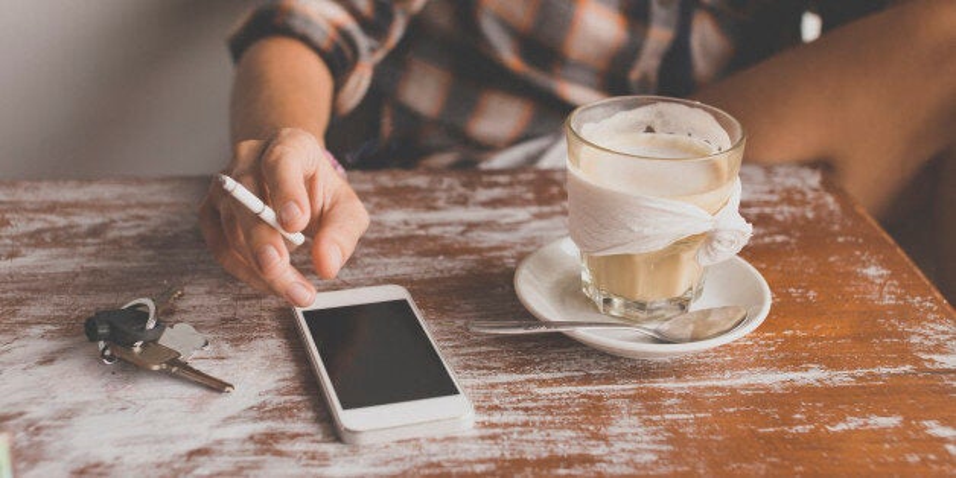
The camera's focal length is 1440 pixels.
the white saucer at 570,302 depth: 75.3 cm.
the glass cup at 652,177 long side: 11.4 cm.
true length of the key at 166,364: 6.2 cm.
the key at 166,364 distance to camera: 68.7 cm.
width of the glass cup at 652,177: 8.0 cm.
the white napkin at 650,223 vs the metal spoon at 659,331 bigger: The metal spoon.
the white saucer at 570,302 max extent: 13.4 cm.
